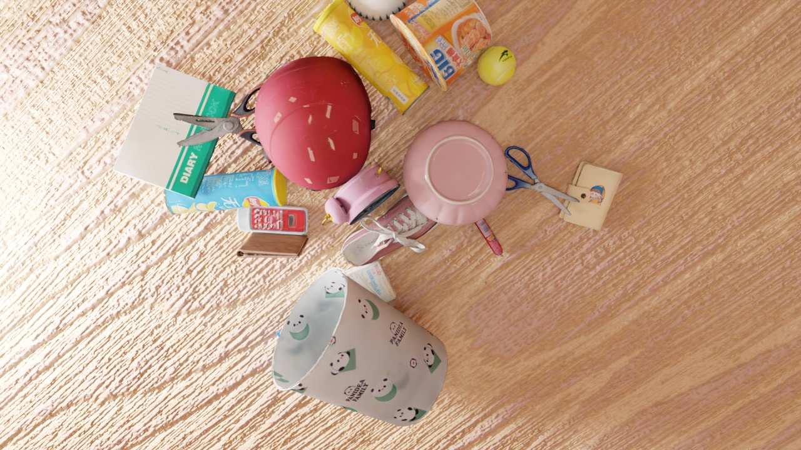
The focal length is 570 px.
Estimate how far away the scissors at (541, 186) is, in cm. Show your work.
Opposite edges: (504, 151), (570, 213)
Physical span parallel to the image plane ≈ 16.7 cm
Apparent span = √((570 - 504)² + (213 - 151)²) = 91 px
Distance = focal length × physical span / apparent span = 570 × 16.7 / 91 = 104.6 cm
